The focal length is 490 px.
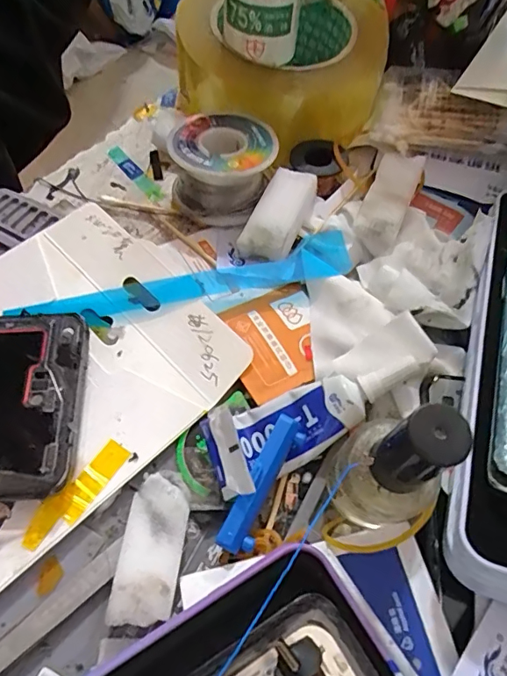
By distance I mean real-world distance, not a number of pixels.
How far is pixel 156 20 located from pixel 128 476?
161.6 centimetres

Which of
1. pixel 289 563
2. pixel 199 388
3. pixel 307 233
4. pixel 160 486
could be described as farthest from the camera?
pixel 307 233

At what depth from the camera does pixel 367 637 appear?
0.14 m

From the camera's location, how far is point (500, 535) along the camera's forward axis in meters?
0.14

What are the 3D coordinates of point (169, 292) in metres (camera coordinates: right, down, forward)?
(-0.037, -0.020, 0.218)

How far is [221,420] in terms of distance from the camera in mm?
176

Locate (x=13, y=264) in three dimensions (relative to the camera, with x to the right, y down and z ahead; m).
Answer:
(-0.108, -0.033, 0.222)

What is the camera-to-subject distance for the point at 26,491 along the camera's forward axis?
167 millimetres

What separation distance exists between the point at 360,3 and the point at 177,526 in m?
0.30

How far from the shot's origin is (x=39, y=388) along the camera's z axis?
0.19 meters

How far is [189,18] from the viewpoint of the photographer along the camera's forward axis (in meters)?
0.26

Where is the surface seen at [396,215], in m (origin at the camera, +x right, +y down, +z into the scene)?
(0.068, -0.058, 0.233)

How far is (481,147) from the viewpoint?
0.883 feet

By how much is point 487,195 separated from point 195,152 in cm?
15.7

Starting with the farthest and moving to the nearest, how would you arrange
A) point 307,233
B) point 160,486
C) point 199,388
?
point 307,233, point 199,388, point 160,486

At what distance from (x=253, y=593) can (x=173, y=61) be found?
5.413 feet

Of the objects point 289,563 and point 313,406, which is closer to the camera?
point 289,563

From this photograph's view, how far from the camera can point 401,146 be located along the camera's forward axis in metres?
0.26

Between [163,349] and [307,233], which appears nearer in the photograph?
[163,349]

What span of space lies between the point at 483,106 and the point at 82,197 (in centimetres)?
21.9

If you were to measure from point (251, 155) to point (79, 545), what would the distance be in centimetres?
18.3

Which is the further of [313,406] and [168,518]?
[313,406]

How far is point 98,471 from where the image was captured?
0.601 feet
